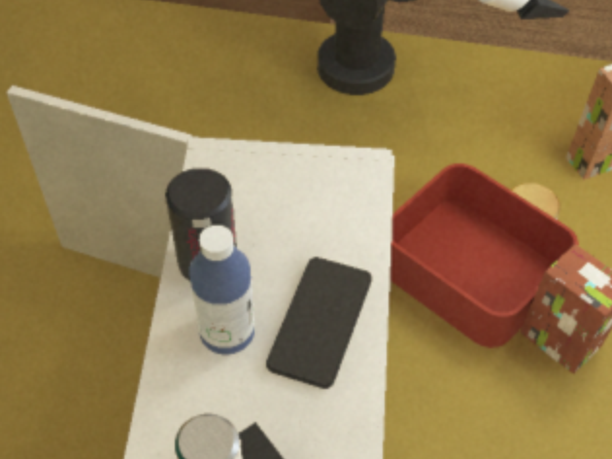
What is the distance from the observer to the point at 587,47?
2.622 m

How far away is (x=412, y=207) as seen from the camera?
137.8cm

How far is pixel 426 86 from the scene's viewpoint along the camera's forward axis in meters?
1.633

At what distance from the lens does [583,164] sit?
148.9 centimetres

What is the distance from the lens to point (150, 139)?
1118 mm

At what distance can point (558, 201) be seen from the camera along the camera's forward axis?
1.432 m

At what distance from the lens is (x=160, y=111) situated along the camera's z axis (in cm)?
159.0

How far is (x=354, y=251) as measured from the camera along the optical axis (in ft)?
3.283
